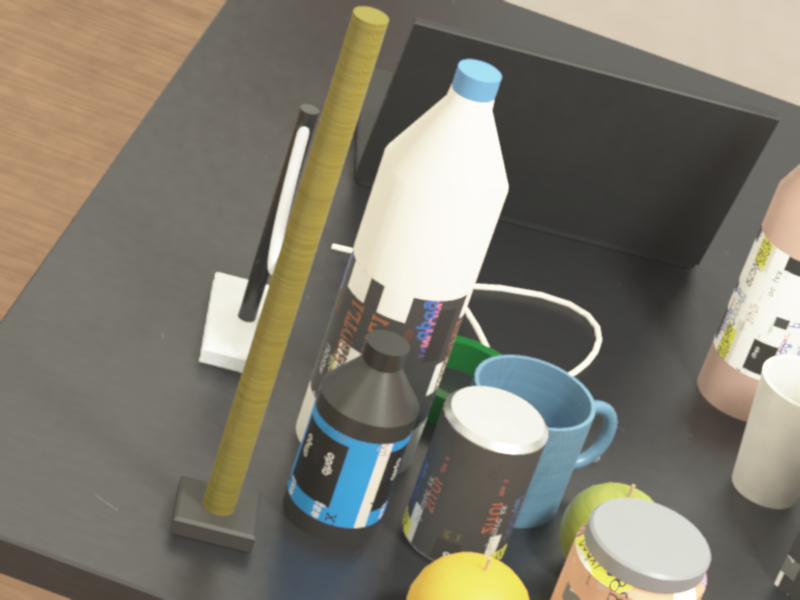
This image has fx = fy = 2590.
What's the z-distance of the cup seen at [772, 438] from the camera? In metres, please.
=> Approximately 1.93 metres
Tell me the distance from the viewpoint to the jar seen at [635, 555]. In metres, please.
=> Approximately 1.65 metres
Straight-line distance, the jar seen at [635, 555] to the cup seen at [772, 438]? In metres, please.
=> Approximately 0.32 metres
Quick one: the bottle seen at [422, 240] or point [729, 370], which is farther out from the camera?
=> Point [729, 370]
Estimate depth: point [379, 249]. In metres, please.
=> Approximately 1.76 metres
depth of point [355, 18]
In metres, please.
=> Approximately 1.55 metres
